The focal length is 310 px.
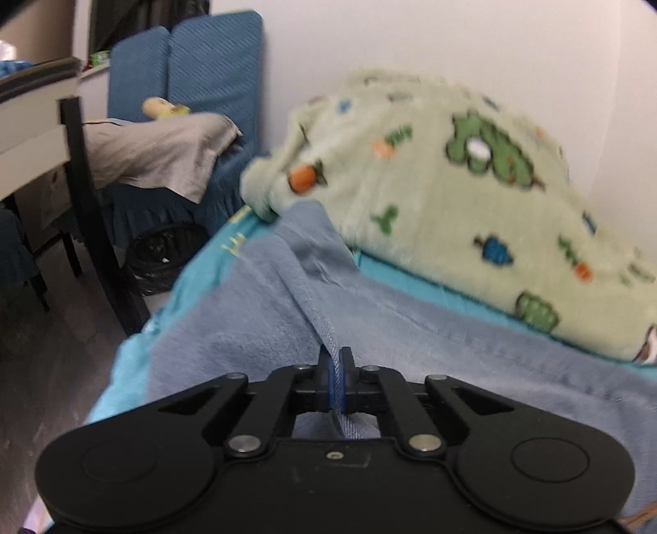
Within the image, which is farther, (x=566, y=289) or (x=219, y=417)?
(x=566, y=289)

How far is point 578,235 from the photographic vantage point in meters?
0.38

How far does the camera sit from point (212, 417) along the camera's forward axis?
0.07 metres

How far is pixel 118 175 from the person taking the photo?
0.56 metres

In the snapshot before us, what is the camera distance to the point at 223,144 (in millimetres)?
678

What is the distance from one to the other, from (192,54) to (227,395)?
1085 millimetres

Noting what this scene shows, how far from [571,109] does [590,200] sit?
0.35m

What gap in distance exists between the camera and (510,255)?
0.36m

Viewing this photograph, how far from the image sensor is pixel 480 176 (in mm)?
399

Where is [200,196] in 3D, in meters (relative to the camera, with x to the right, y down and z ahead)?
(-0.288, -0.182, 0.588)

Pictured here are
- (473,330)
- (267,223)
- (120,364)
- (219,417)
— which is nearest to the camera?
(219,417)

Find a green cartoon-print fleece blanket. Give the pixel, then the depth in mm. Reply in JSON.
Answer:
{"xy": [452, 185], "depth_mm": 397}

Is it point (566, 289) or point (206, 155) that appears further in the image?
point (206, 155)

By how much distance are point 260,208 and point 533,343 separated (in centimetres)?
41.7

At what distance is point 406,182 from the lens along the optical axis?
15.92 inches

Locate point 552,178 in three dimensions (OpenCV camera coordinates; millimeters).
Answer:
(396, -189, 431)

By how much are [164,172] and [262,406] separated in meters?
0.67

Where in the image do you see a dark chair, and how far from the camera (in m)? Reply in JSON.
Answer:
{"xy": [125, 213], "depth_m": 0.671}

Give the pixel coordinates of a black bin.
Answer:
(164, 255)

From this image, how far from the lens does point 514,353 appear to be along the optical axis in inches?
11.19

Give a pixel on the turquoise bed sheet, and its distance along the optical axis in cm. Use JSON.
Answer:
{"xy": [193, 275], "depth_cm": 39.2}
